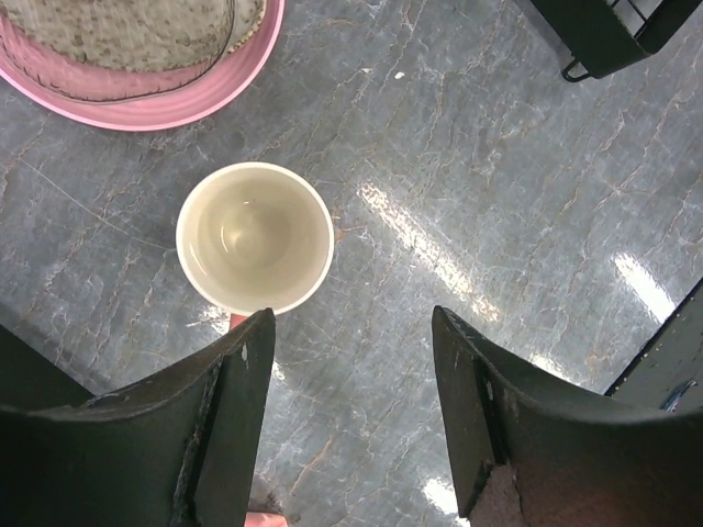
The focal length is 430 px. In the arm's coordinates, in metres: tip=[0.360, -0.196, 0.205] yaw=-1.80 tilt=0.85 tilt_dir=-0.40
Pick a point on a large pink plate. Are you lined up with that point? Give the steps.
Large pink plate: pixel (191, 103)
Spot straight below the gripper: (323, 290)
Error right in the picture ≈ -0.080 m
Error up in the picture ≈ 0.119 m
Picture right, in the arm's axes = (cos(yaw), sin(yaw)) = (cos(-1.80), sin(-1.80)) = (-0.227, -0.974)
Picture up, in the arm's axes = (-sin(yaw), cos(yaw)) = (0.974, -0.227)
Move = error right × picture right + error up × picture up = -0.080 × (-0.227, -0.974) + 0.119 × (0.974, -0.227) = (0.134, 0.051) m
New position = tip + move = (0.360, -0.196) + (0.134, 0.051) = (0.494, -0.145) m
Distance to move = √(0.134² + 0.051²) = 0.143 m
Lined up (within 0.02 m)? 0.143 ≥ 0.02, so no
